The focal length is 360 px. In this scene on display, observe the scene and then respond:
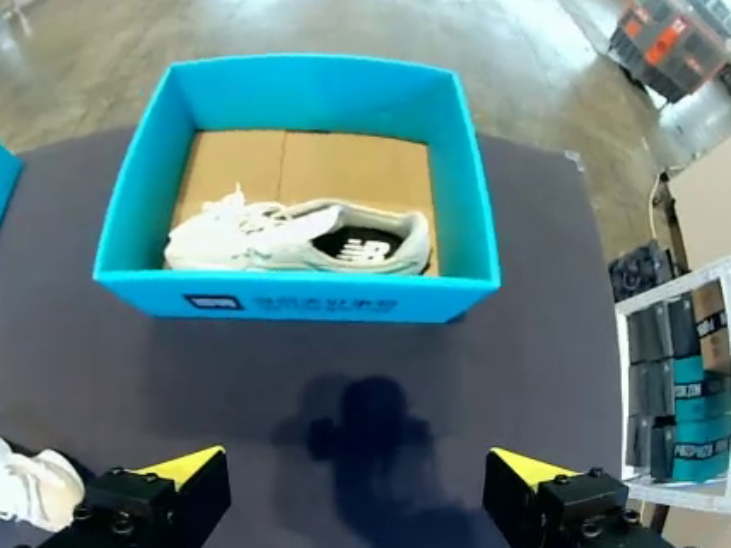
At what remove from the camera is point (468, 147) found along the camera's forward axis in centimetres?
36.8

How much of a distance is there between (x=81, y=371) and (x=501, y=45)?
2.823m

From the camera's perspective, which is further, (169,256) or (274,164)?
(274,164)

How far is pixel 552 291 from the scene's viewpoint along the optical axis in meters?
0.478

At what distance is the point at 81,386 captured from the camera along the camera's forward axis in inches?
13.43

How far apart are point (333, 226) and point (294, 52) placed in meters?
1.870

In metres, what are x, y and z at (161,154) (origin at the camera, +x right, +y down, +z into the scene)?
(-0.247, -0.156, 0.376)

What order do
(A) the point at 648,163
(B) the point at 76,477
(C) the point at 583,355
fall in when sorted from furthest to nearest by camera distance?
1. (A) the point at 648,163
2. (C) the point at 583,355
3. (B) the point at 76,477

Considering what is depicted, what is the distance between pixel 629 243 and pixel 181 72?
208.6cm

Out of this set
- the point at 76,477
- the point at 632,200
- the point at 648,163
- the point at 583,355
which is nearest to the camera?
the point at 76,477

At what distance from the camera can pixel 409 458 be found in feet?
1.221

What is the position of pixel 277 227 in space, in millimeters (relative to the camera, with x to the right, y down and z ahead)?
(-84, -45, 337)

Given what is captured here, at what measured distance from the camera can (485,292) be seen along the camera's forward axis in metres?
0.318

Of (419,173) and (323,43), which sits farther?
(323,43)

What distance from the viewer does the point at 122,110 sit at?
1.457 meters

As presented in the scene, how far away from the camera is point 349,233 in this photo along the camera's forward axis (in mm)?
400

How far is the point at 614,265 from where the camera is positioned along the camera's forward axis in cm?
139.8

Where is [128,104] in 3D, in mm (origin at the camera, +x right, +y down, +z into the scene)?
(-1242, -963, 1474)

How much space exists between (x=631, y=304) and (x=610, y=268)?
0.900ft

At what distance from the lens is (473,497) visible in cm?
36.2

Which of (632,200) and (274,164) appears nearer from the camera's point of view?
(274,164)

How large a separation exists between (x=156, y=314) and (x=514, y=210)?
20.47 inches

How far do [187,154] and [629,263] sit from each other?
1.657 meters
